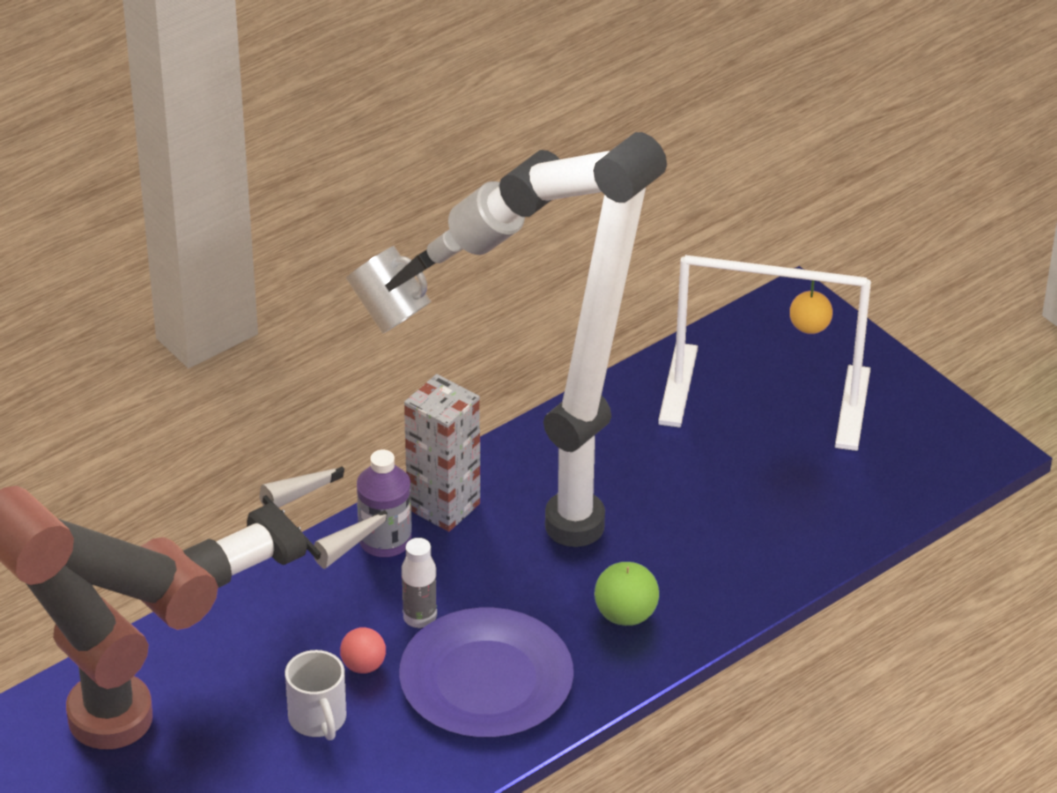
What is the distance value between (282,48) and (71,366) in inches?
38.25

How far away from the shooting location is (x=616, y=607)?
3.93 m

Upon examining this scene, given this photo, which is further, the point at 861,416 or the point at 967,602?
the point at 967,602

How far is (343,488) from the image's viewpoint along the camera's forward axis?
5143 millimetres

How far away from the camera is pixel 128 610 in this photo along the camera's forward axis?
4.94m

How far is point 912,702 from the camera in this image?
4805mm

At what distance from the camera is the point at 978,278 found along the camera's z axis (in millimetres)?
5547

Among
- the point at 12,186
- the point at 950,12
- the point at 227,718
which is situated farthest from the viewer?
the point at 950,12

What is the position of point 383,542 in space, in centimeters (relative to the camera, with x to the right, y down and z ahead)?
(-18.8, 18.9, 404.3)

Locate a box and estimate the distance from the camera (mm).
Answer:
(443,451), 4002 mm

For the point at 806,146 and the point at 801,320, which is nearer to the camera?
the point at 801,320

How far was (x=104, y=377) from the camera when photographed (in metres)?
5.34

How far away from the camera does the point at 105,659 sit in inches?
146.02

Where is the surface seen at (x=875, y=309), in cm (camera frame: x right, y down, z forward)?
(61.0, -15.3, 548.4)

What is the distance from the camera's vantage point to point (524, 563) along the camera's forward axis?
4.05 meters

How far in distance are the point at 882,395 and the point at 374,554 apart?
75.7 cm

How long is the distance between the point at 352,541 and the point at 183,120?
1321 mm

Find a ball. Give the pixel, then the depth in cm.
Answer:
[810,312], 414.3 cm

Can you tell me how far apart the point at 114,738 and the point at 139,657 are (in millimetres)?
119
